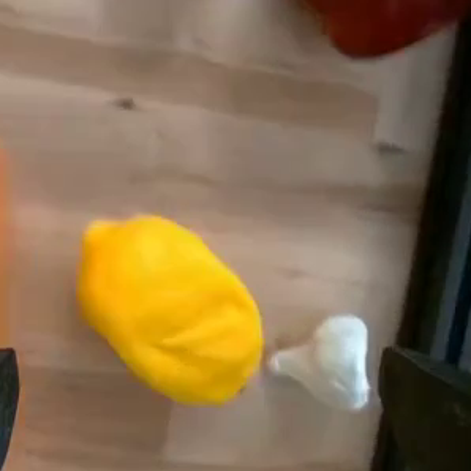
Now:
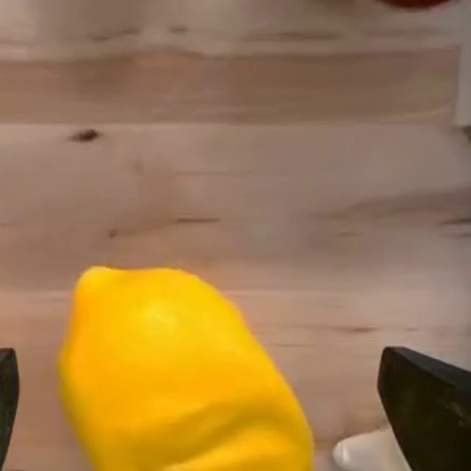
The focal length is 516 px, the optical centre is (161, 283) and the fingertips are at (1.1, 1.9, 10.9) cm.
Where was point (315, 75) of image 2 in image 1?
[288, 92]
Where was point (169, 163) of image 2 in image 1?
[183, 134]
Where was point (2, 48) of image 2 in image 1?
[74, 29]
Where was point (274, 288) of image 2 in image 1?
[242, 234]
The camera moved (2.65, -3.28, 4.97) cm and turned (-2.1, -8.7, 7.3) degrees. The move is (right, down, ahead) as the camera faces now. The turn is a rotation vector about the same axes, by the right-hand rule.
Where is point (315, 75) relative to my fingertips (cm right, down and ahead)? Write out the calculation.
In image 1: (288, 92)
Lens distortion: small
Without the rotation = (288, 92) rotated by (2.1, 8.7, -7.3) degrees = (349, 40)
Parallax in y = 40 - 75 = -35 px
Pixels from centre = 40 - 283 = -243 px
Depth = (focal length × move down - pixels from centre × move ahead) / parallax = (516 × (-3.28) - (-243) × 4.97) / (-35) = (-1692.48 - (-1207.71)) / (-35) = -484.77 / (-35) = 13.9 cm
Right of the camera = (x - centre x) × depth / focal length = (315 - 161) × 13.9 / 516 = 4.1 cm
Down from the camera = (y - centre y) × depth / focal length = (75 - 283) × 13.9 / 516 = -5.6 cm
From the fingertips = (right, down, depth) - fingertips = (4.1, -5.6, 13.9) - (1.1, 1.9, 10.9) = (3.0, -7.5, 3.0) cm
Between the fingers? no
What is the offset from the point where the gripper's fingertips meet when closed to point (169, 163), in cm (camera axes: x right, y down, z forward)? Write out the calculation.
In image 1: (183, 134)
Lens distortion: small
Without the rotation = (183, 134) rotated by (2.1, 8.7, -7.3) degrees = (242, 104)
Parallax in x = 242 - 169 = 73 px
Pixels from centre = 242 - 161 = 81 px
Depth = (focal length × move right - pixels from centre × move ahead) / parallax = (516 × 2.65 - 81 × 4.97) / 73 = (1367.4 - 402.57) / 73 = 964.83 / 73 = 13.2 cm
Right of the camera = (x - centre x) × depth / focal length = (169 - 161) × 13.2 / 516 = 0.2 cm
Down from the camera = (y - centre y) × depth / focal length = (163 - 283) × 13.2 / 516 = -3.1 cm
From the fingertips = (right, down, depth) - fingertips = (0.2, -3.1, 13.2) - (1.1, 1.9, 10.9) = (-0.9, -5.0, 2.3) cm
Between the fingers? no
